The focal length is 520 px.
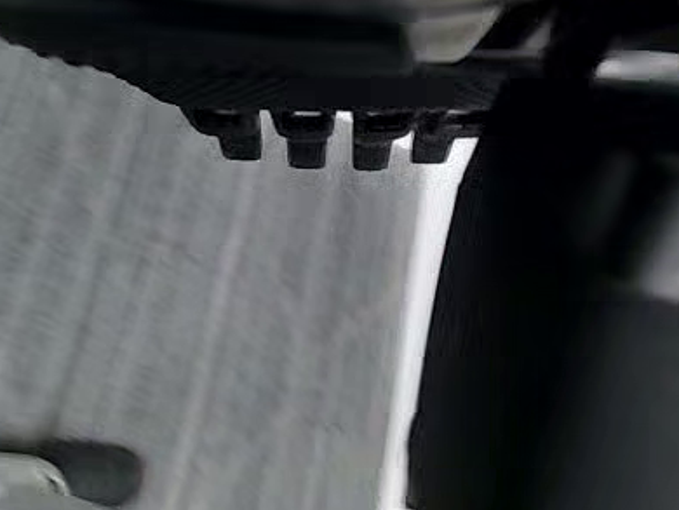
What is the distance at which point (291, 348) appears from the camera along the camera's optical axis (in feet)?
2.234

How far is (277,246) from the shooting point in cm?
69.4

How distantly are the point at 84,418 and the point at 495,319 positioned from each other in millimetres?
609

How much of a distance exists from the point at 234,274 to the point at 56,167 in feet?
0.767

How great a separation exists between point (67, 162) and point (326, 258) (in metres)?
0.339

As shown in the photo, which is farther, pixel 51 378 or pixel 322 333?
pixel 322 333

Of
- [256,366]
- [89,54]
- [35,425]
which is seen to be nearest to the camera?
[89,54]

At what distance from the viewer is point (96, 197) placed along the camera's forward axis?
59.9cm

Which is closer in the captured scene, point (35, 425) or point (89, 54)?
point (89, 54)

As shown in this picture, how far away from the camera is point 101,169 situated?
60.5 cm

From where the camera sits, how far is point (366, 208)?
769mm

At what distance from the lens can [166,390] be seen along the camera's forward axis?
603 mm

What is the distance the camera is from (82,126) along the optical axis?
1.976 feet

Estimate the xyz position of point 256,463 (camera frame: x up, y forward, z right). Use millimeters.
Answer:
(-255, 640, -102)

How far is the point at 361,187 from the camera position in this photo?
76.9 cm

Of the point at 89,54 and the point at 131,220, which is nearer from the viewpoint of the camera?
the point at 89,54

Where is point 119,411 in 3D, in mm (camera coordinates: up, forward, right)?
(-172, 577, -243)

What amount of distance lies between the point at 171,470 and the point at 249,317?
0.635 ft

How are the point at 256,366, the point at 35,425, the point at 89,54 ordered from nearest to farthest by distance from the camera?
1. the point at 89,54
2. the point at 35,425
3. the point at 256,366

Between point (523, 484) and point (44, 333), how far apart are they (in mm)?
607

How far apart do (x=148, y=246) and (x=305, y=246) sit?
0.668ft

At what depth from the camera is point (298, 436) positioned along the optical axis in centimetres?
67.0

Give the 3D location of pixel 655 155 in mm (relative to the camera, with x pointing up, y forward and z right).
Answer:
(8, 42, 25)
